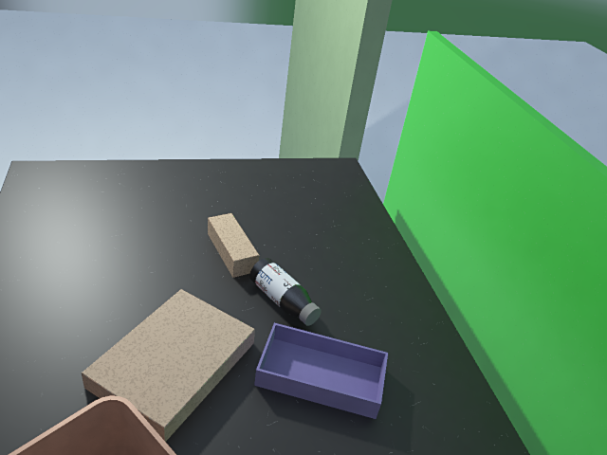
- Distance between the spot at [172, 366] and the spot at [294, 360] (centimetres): 16.0
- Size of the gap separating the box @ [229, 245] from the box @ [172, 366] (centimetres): 8.8
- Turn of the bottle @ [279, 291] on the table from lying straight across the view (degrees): 48
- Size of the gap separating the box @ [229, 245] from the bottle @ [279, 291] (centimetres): 1.7
